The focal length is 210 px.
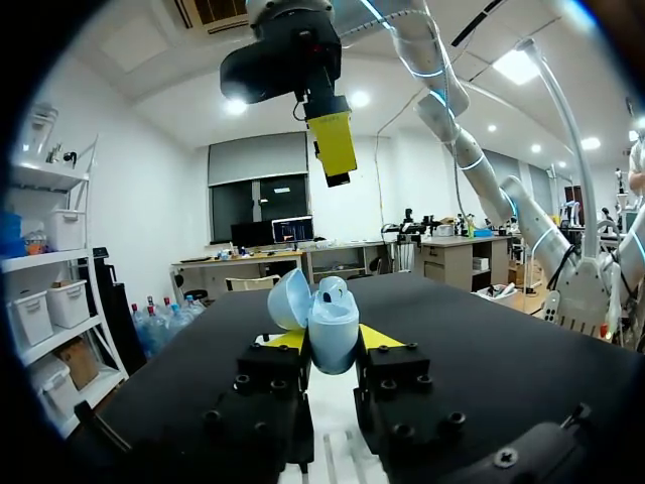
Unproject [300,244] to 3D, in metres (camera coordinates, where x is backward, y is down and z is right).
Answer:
(-2.698, -0.022, -0.406)

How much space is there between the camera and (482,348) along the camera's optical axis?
0.219 meters

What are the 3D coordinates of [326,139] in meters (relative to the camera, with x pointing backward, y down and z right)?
(-0.131, -0.072, -0.004)

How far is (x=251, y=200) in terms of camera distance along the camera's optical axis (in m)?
2.966

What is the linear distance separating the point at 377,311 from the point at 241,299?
0.400 metres

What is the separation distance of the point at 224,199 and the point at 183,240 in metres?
0.900

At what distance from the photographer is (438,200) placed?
291.3cm

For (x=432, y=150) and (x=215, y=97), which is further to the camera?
(x=432, y=150)

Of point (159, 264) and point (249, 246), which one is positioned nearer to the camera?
point (159, 264)

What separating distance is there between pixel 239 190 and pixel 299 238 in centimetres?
128.9

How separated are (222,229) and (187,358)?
307.3cm

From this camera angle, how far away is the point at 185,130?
6.667ft

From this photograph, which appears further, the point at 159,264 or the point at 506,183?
the point at 159,264

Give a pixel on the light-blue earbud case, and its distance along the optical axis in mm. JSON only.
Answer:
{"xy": [328, 325], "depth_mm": 87}

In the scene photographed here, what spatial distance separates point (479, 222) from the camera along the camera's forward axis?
293.6 cm

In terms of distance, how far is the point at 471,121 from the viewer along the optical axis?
7.393 feet

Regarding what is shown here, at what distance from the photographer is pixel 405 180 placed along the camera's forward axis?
285.4cm

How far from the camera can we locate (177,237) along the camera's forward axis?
90.42 inches
